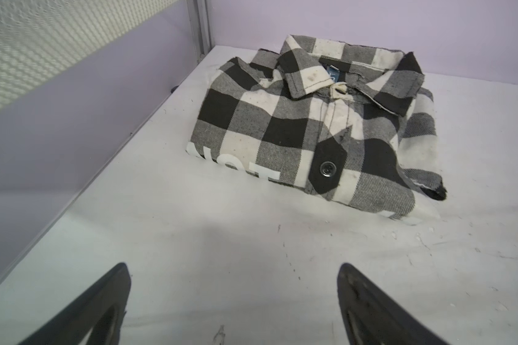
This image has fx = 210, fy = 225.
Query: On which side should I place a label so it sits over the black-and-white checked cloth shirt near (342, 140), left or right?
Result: right
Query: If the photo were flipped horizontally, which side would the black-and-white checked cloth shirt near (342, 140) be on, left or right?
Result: left
